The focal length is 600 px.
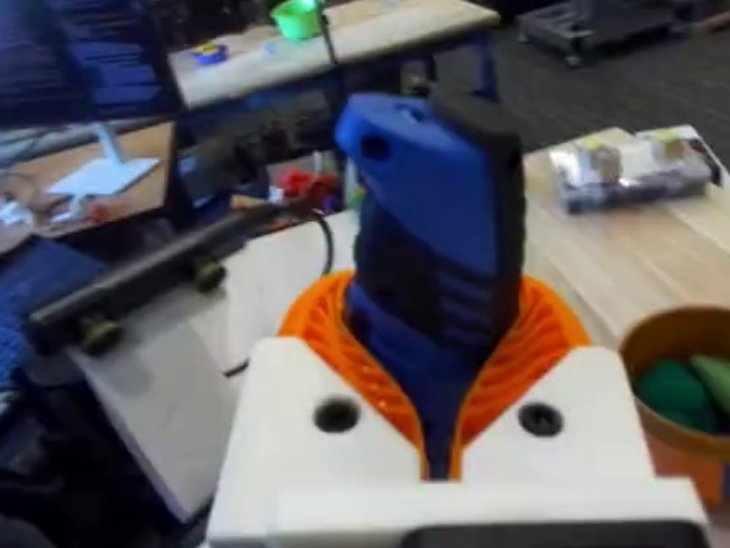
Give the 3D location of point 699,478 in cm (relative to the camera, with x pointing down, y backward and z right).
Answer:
(14.3, -40.3, 23.4)

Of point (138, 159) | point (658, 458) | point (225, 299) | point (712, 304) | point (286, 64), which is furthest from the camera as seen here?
point (286, 64)

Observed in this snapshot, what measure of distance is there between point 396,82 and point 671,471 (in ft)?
7.625

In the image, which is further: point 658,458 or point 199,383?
point 658,458

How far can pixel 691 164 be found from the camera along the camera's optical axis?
75.9 cm

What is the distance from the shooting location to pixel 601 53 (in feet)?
11.874

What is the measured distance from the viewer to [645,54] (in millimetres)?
3437

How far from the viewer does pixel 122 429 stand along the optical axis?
312mm

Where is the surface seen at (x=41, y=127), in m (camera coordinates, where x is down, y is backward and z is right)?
(-0.353, -1.502, -0.768)

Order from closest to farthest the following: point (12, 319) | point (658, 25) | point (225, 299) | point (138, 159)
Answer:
point (225, 299) → point (12, 319) → point (138, 159) → point (658, 25)

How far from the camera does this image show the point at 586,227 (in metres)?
0.765

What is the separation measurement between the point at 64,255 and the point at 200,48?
65.53 inches

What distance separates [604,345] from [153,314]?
0.447 metres

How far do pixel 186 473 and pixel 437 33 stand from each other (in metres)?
2.077

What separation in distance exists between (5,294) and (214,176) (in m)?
1.798

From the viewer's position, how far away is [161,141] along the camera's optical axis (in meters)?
1.737

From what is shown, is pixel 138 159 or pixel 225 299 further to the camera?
pixel 138 159

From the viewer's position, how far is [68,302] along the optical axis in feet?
0.968

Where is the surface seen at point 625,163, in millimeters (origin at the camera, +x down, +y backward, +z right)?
(-153, -797, 360)

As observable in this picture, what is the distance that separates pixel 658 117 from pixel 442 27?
1.286m

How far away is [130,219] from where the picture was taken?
1.404 metres

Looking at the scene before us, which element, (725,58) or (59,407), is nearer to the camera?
(59,407)

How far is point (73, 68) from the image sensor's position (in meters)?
1.398
